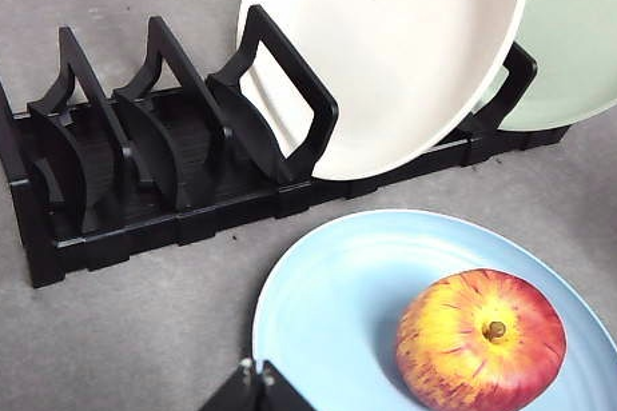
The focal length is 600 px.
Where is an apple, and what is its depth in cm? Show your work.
Location: (480, 338)
Opposite edges: (422, 401), (535, 288)
Size in the image = sqrt((535 - 422)**2 + (401 - 288)**2) = 160 px
True size ~ 7.6 cm
Distance = focal length * true size / size in the image = 600 * 7.6 / 160 = 28.5 cm
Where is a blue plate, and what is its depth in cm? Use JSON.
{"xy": [334, 298], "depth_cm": 34.5}
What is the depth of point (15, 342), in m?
0.302
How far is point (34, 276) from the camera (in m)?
0.316
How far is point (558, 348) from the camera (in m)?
0.276
